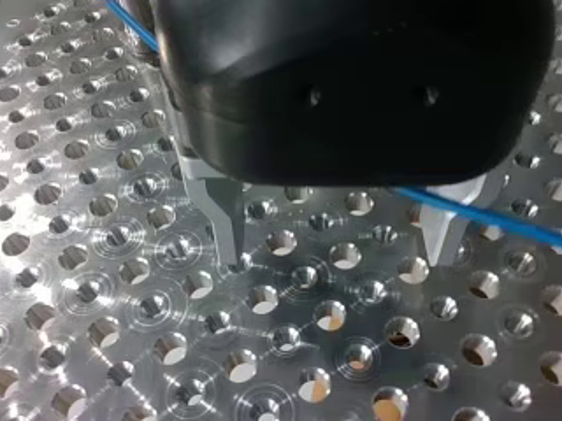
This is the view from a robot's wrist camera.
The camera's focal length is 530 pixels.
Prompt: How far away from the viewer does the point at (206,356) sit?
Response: Roughly 5.7 inches.

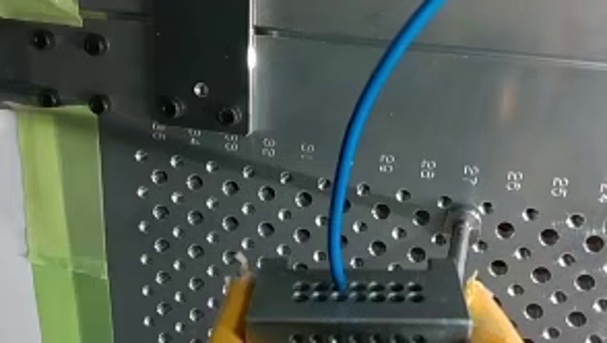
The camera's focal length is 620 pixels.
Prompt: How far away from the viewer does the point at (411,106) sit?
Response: Roughly 11.3 inches.

